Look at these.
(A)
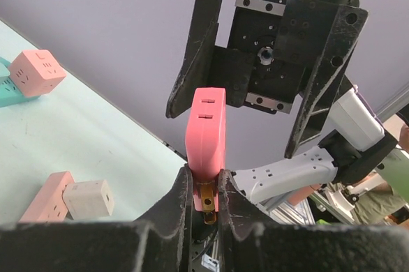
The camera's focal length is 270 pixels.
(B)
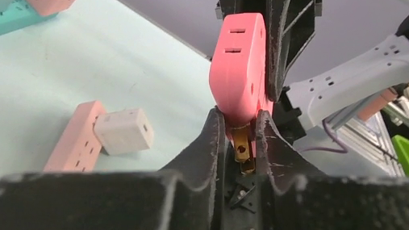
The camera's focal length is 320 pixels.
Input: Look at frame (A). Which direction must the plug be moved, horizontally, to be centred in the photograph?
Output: Right
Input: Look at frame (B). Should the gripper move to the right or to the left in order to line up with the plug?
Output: Left
